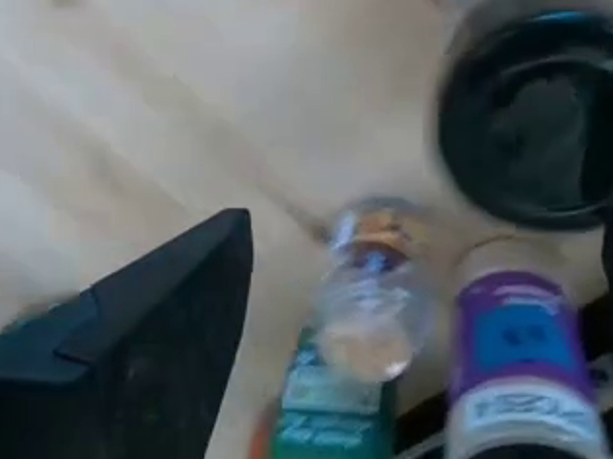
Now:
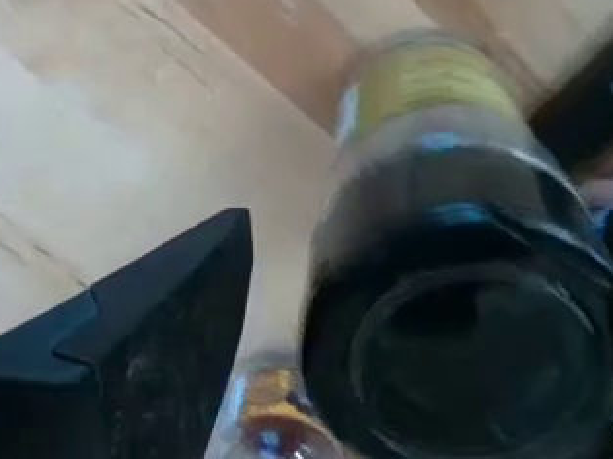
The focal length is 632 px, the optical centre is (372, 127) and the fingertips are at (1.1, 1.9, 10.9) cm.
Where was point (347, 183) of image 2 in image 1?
[469, 17]
